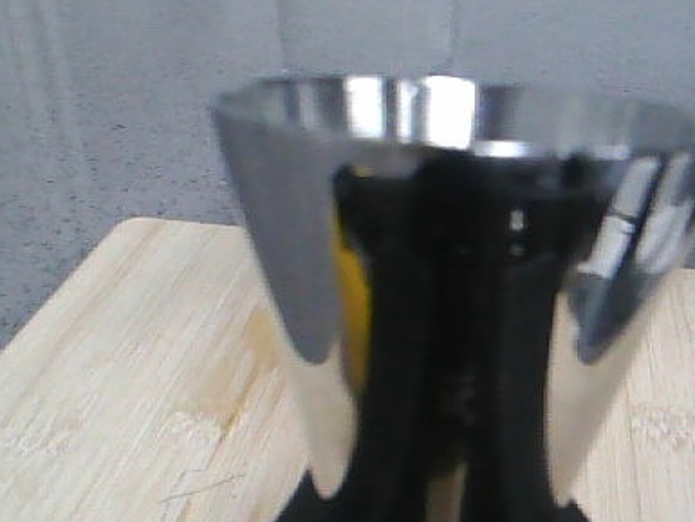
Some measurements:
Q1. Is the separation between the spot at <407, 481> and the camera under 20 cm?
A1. yes

